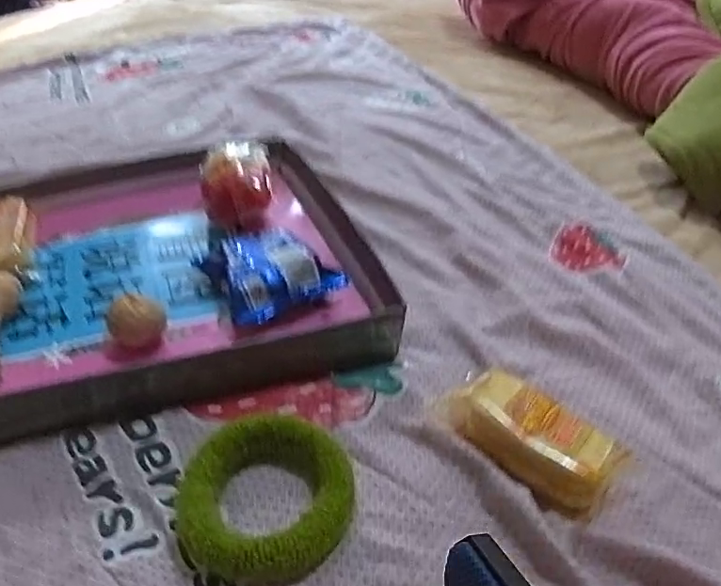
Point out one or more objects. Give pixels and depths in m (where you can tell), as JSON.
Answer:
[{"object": "red wrapped sweet", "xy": [236, 182], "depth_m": 0.372}, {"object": "wrapped bun", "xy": [8, 228], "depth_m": 0.348}, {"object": "blue foil snack packet", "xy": [269, 281], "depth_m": 0.322}, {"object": "fuzzy green ring", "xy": [264, 500]}, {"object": "walnut-like brown ball", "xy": [135, 320], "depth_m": 0.291}]

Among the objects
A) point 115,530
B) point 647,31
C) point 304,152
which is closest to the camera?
point 115,530

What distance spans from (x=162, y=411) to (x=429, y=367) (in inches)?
5.67

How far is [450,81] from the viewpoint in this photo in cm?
73.8

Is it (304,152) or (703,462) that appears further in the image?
(304,152)

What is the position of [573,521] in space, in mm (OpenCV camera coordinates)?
(98, 93, 229)

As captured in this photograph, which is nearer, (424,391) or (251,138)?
(424,391)

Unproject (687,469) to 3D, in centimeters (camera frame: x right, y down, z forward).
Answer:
(17.6, 8.1, 25.9)

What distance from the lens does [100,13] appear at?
1.16 m

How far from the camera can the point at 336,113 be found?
0.58m

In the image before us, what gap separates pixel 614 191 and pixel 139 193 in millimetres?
440

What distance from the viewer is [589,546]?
0.22m

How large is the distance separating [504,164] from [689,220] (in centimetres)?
20.0

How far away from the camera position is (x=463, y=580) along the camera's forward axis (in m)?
0.11

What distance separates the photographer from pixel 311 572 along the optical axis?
207 millimetres

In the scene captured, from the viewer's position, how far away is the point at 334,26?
2.984ft

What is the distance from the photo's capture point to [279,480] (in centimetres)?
24.4

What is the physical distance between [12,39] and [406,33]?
81.8 cm
